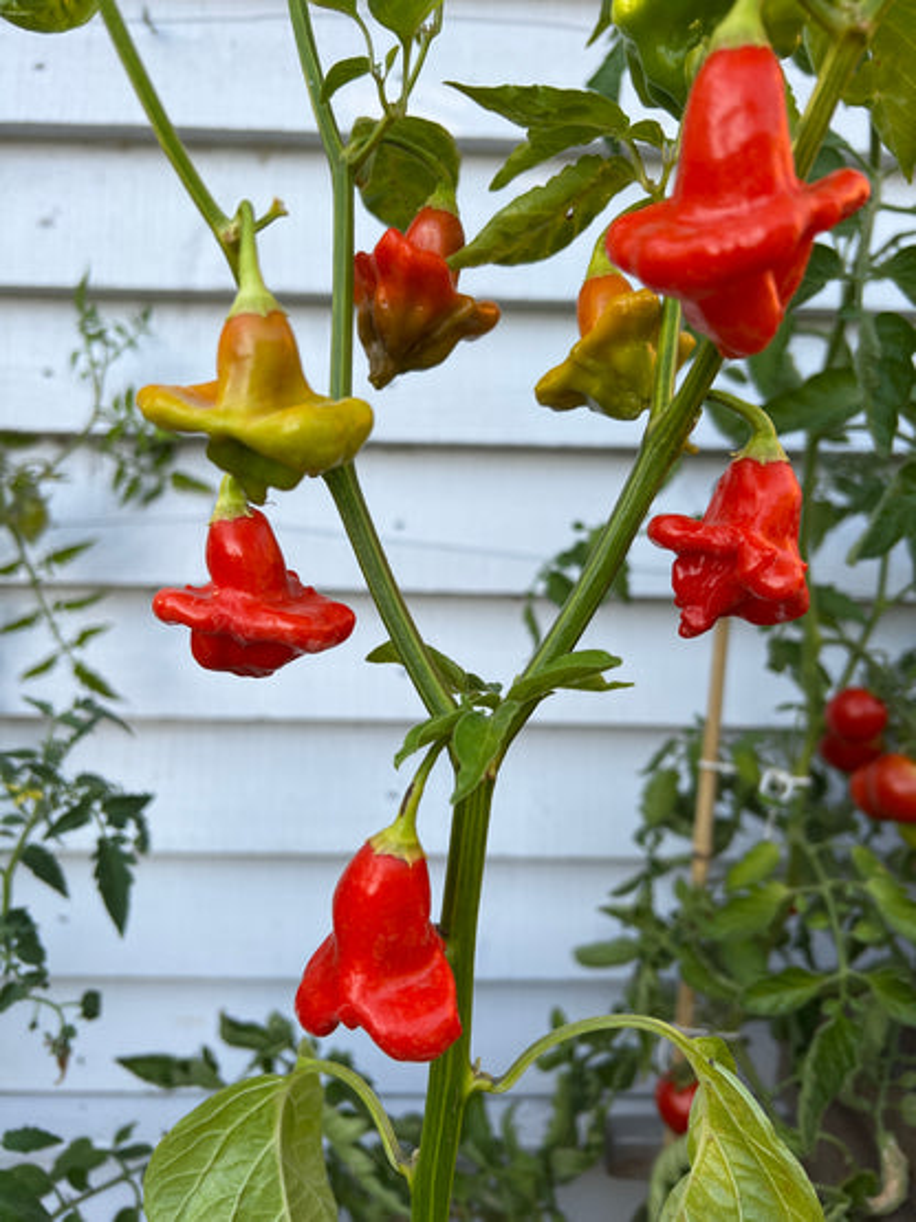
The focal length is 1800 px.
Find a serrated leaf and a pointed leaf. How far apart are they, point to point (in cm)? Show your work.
Serrated leaf: pixel (547, 214), depth ≈ 44.9 cm
Pointed leaf: pixel (245, 1157), depth ≈ 47.4 cm
Difference in the image plane ≈ 25.5 cm
Depth difference = 47.4 - 44.9 = 2.5 cm
Total distance = √(difference in the image plane² + depth difference²) = √(25.5² + 2.5²) = 25.6 cm
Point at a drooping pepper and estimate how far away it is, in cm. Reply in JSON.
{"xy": [736, 203], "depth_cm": 35.7}
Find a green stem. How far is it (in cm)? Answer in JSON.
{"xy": [461, 1053], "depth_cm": 45.6}
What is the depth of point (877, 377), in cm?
59.1
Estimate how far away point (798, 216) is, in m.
0.35
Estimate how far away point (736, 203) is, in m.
0.36
